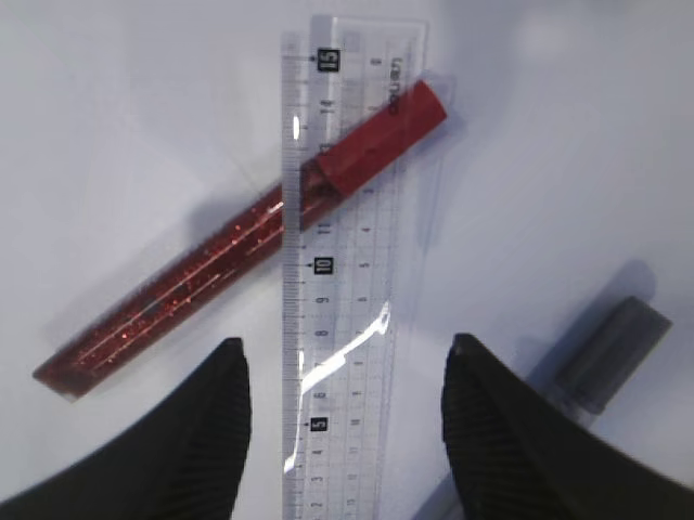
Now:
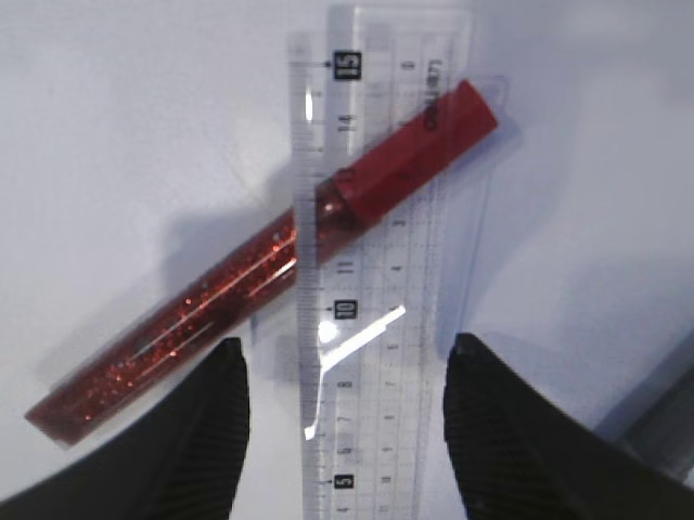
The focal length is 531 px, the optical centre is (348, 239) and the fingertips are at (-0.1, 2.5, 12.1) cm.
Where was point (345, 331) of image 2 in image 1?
[323, 285]
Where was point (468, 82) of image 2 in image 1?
[423, 81]
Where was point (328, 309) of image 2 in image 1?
[308, 265]
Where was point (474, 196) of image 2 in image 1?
[429, 177]
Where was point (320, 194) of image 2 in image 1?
[304, 165]
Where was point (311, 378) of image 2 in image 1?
[293, 327]
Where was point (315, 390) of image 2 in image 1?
[295, 338]
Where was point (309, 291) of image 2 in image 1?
[293, 249]
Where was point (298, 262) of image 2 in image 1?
[285, 225]
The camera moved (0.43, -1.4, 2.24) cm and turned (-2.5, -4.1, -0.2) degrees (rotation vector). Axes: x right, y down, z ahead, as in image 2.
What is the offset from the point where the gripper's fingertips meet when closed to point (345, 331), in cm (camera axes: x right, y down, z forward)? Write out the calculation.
In image 1: (323, 285)
Lens distortion: small
Without the rotation = (323, 285) rotated by (2.5, 4.1, 0.2) degrees = (361, 262)
Disparity in y = 262 − 331 = -69 px
Pixels from centre = 262 − 239 = 23 px
Depth = (focal length × move down − pixels from centre × move ahead) ÷ disparity = (531 × (-1.4) − 23 × 2.24) ÷ (-69) = (-743.4 − 51.52) ÷ (-69) = -794.92 ÷ (-69) = 11.5 cm
Right of the camera = (x − centre x) × depth ÷ focal length = (345 − 348) × 11.5 ÷ 531 = -0.1 cm
Down from the camera = (y − centre y) × depth ÷ focal length = (331 − 239) × 11.5 ÷ 531 = 2.0 cm
Offset = (right, down, depth) − fingertips = (-0.1, 2.0, 11.5) − (-0.1, 2.5, 12.1) = (0.0, -0.5, -0.6) cm
Between the fingers? yes
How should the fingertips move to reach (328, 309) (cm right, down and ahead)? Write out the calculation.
In image 1: (308, 265)
Lens distortion: small
Without the rotation = (308, 265) rotated by (2.5, 4.1, 0.2) degrees = (346, 242)
Disparity in y = 242 − 309 = -67 px
Pixels from centre = 242 − 239 = 3 px
Depth = (focal length × move down − pixels from centre × move ahead) ÷ disparity = (531 × (-1.4) − 3 × 2.24) ÷ (-67) = (-743.4 − 6.72) ÷ (-67) = -750.12 ÷ (-67) = 11.2 cm
Right of the camera = (x − centre x) × depth ÷ focal length = (328 − 348) × 11.2 ÷ 531 = -0.4 cm
Down from the camera = (y − centre y) × depth ÷ focal length = (309 − 239) × 11.2 ÷ 531 = 1.5 cm
Offset = (right, down, depth) − fingertips = (-0.4, 1.5, 11.2) − (-0.1, 2.5, 12.1) = (-0.3, -1.0, -0.9) cm
Between the fingers? maybe
